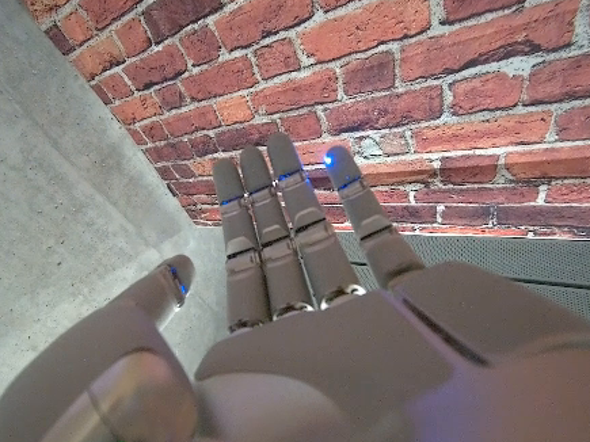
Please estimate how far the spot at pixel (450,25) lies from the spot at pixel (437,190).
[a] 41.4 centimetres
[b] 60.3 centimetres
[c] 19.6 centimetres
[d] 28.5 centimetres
d
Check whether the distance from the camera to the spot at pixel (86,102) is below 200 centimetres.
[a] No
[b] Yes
b
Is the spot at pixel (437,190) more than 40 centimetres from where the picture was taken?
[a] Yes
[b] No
a
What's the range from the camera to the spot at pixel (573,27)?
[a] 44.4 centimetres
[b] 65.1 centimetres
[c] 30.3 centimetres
a
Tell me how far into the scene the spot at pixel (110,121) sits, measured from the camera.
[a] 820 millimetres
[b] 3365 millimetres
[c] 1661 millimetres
a
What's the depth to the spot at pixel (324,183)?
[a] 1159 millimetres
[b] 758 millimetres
b
